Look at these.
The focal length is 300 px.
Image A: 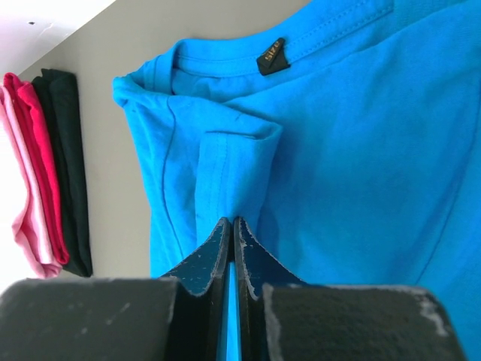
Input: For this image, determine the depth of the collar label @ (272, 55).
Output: About 15.8 centimetres.
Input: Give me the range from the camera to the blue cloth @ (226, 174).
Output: About 16.6 centimetres.
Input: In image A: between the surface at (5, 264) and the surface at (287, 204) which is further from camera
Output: The surface at (5, 264).
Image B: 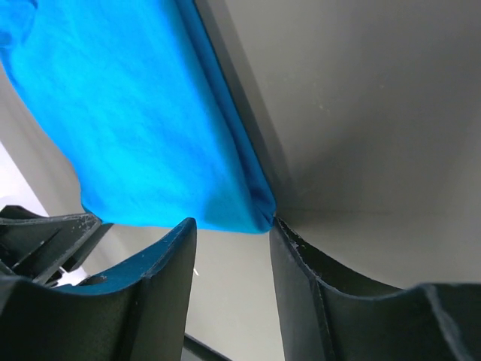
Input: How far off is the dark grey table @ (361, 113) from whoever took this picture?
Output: About 9.7 centimetres.
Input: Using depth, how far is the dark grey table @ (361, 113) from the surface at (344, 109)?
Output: About 0.6 centimetres.
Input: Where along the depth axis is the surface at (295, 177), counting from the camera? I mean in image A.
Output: About 15.8 centimetres.
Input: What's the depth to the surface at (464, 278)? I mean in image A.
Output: About 11.2 centimetres.
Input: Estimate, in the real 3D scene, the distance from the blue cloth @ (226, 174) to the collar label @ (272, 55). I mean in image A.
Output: About 6.9 centimetres.
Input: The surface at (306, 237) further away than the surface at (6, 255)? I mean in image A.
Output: No.
